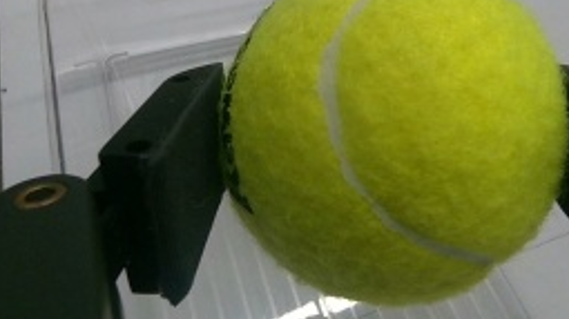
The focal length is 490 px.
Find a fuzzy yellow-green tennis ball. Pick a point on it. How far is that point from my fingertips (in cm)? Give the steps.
Where the fingertips would meet: pixel (376, 119), depth: about 10.8 cm
Fuzzy yellow-green tennis ball: pixel (396, 126), depth: about 7.8 cm
Forward = object depth - fingertip depth = 7.8 - 10.8 = -3.0 cm
Right of the fingertips: about 0.2 cm
Down from the fingertips: about 0.2 cm
Total distance = sqrt(forward^2 + right^2 + down^2) = sqrt((-3.0)^2 + 0.2^2 + 0.2^2) = 3.0 cm
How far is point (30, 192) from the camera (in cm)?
7.4
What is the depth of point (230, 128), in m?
0.093
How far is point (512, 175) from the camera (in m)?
0.083
